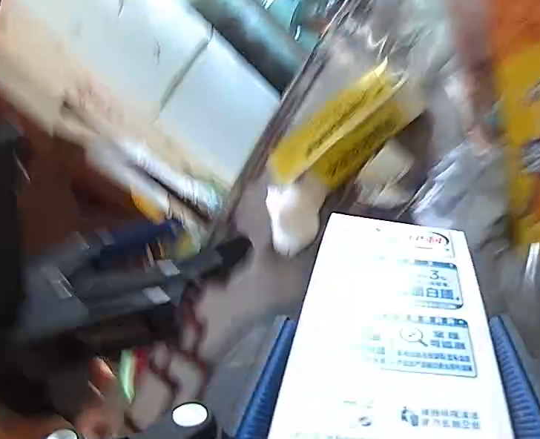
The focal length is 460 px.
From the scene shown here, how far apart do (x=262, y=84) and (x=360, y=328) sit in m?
2.051

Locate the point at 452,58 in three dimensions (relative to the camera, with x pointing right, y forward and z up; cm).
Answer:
(14.0, 32.5, 12.9)

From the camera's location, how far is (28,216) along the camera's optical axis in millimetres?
787

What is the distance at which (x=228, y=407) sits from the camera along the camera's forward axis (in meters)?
0.088

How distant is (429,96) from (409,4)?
0.177m

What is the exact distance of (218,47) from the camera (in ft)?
6.251

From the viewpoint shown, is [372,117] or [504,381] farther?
[372,117]

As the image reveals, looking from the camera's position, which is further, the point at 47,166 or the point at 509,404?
the point at 47,166

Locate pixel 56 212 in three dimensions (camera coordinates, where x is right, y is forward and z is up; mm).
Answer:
(-420, 820, 11)

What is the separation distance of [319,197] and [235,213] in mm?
115

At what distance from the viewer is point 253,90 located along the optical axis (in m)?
2.020

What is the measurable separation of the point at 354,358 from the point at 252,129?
1.972 metres

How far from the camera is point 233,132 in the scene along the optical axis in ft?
6.448

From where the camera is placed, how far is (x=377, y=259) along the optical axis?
0.134 metres

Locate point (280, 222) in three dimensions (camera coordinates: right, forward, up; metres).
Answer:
(0.008, 0.352, -0.002)

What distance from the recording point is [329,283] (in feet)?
0.408

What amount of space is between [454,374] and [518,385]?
0.049 ft

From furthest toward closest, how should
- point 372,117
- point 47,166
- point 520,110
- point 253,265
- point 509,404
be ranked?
point 47,166 > point 253,265 > point 372,117 > point 520,110 > point 509,404

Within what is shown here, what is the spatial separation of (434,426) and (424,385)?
1.1cm

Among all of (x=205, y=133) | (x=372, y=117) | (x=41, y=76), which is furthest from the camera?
(x=205, y=133)

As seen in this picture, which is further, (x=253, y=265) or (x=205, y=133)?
(x=205, y=133)

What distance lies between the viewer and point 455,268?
12.7cm

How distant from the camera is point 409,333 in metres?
0.105
